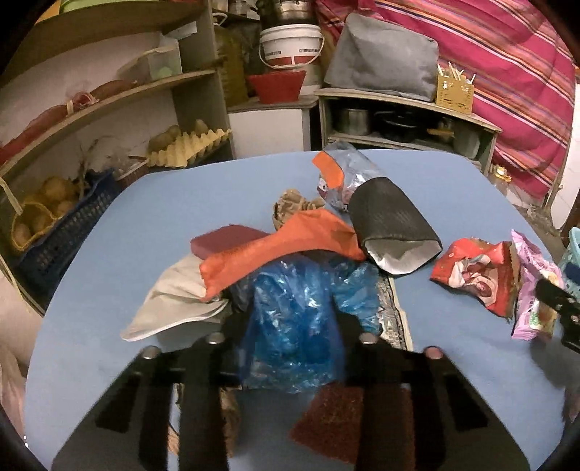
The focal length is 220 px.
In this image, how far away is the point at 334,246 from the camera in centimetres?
14.5

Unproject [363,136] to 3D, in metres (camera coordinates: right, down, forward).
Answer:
(0.306, -0.431, 0.836)

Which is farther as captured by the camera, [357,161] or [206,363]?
[357,161]

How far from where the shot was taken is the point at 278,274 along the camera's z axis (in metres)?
0.11

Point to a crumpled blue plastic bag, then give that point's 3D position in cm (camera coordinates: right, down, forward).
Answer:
(293,308), at (0.2, 3.3, 10.3)

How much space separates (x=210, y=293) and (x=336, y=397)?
0.312 ft

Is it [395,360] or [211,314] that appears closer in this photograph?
[395,360]

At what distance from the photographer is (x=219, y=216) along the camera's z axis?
25.3 cm

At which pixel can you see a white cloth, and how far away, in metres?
(174, 300), 0.146 metres

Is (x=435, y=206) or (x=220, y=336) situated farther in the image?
(x=435, y=206)

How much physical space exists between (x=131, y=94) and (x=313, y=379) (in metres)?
0.65

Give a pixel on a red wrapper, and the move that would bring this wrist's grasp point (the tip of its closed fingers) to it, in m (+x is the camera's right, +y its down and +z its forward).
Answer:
(475, 272), offset (0.150, -0.007, 0.003)

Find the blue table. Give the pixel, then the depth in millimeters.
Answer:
(163,202), 296 millimeters

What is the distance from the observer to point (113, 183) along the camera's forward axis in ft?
1.33

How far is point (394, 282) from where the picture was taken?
0.550ft

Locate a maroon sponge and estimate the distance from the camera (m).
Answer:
(225, 240), 0.199 m

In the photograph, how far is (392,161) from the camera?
12.45 inches

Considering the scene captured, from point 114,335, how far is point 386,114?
103.9 cm

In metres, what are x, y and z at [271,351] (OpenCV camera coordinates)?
(-0.009, 0.054, 0.096)

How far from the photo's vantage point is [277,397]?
114 mm

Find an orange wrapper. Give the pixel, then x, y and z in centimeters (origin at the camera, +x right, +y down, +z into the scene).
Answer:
[275, 249], at (-0.8, 0.6, 12.1)

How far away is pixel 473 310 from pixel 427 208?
13.9 centimetres

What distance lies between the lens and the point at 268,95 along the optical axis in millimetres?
710
